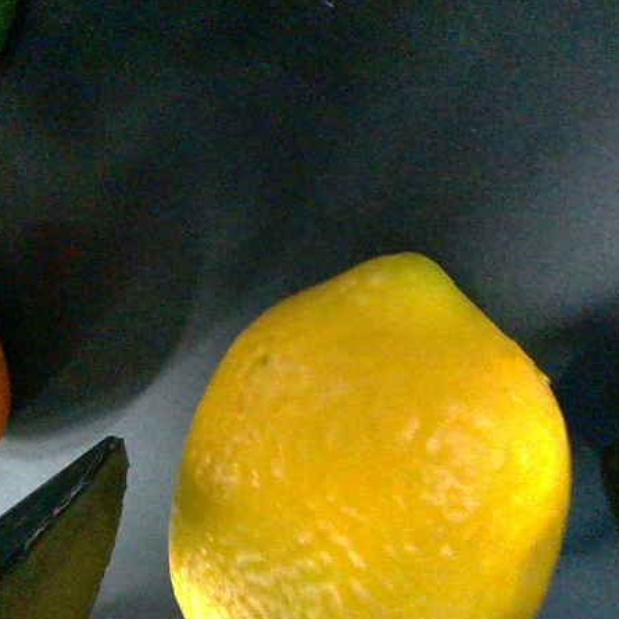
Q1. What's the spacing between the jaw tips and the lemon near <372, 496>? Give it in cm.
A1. I'd put it at 2.6 cm.

